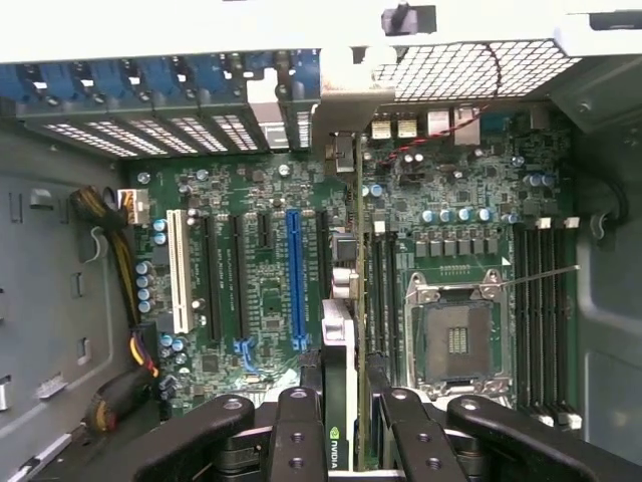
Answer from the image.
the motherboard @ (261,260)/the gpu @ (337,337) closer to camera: gpu
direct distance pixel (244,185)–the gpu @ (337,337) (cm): 17.6
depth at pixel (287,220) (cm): 27.6
